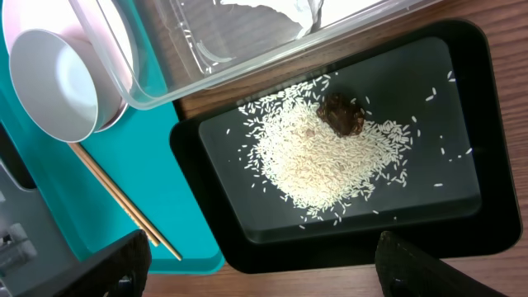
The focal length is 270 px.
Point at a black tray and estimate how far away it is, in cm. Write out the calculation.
Position in the image: (459, 221)
Endpoints: (191, 188), (501, 131)
Size in the image = sqrt((501 - 191)^2 + (188 - 131)^2) = 315 px
True size: about 27.1 cm
Distance = focal length * true size / size in the image = 270 * 27.1 / 315 = 23.2 cm
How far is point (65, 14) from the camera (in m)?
0.302
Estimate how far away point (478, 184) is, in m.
0.235
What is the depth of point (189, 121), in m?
0.275
